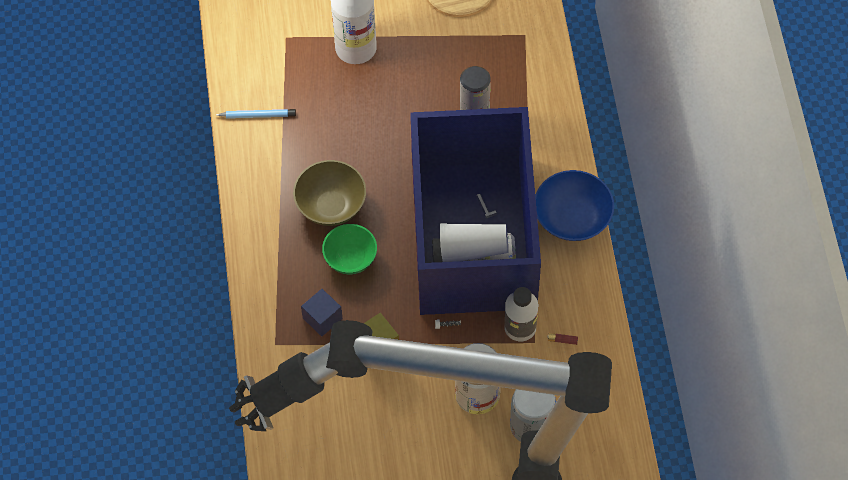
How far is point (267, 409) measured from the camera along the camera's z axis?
121.71 inches

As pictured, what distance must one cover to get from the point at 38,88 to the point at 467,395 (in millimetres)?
1733

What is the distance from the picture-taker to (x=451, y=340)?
3389 millimetres

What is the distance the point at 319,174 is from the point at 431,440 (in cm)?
53.0

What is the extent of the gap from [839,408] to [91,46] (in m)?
2.334

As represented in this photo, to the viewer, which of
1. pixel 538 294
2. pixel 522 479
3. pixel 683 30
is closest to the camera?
pixel 522 479

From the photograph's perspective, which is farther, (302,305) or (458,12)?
(458,12)

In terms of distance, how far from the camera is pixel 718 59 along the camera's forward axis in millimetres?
3381

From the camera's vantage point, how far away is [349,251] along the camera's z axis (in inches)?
136.46

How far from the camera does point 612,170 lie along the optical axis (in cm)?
445.9

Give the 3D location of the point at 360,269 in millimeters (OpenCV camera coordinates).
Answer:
(-108, 50, 3414)

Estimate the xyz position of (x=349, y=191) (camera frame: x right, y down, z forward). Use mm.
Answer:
(-131, -85, 3516)

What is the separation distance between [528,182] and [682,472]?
1.038m

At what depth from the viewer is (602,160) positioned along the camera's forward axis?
4471mm

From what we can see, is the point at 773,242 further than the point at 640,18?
No

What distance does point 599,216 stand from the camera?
3485 millimetres

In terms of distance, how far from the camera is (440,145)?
348.2 centimetres
